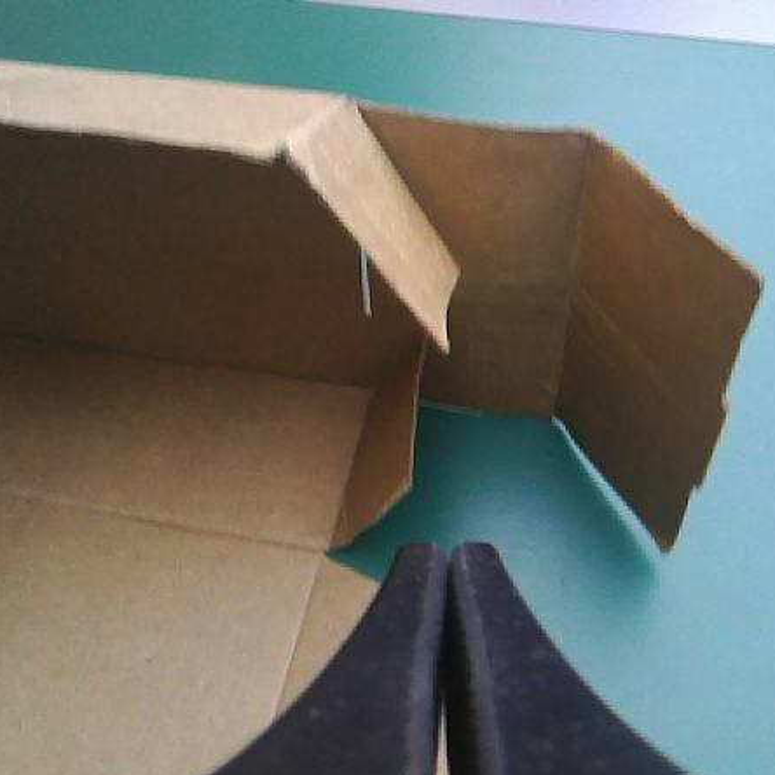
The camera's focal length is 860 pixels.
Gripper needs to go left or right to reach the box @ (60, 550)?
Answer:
left
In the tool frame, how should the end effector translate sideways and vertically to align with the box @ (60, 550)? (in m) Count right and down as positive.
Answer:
(-0.181, 0.149)
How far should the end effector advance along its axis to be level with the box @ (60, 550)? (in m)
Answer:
0.253
